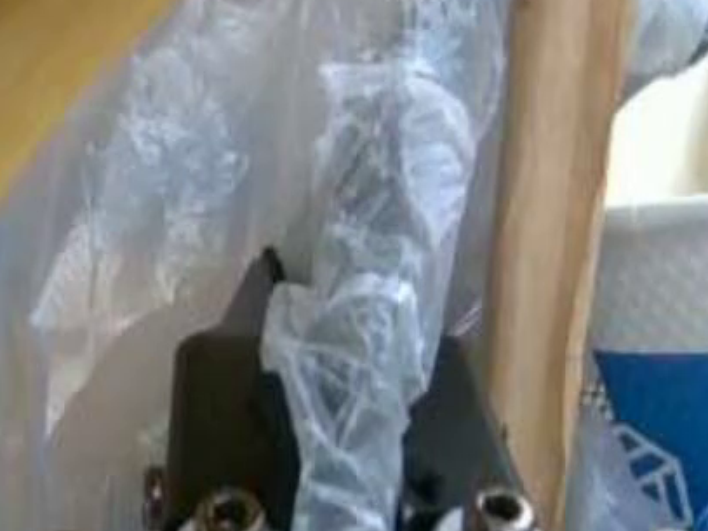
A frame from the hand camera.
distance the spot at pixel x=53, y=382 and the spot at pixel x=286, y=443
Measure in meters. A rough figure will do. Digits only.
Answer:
0.06
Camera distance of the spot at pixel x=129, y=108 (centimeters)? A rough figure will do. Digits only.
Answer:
15
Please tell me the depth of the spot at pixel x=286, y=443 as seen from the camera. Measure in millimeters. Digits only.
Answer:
106
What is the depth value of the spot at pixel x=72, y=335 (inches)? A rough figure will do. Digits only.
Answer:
6
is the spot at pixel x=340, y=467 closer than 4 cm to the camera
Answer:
no
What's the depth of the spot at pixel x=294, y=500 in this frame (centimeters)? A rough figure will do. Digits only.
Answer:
10
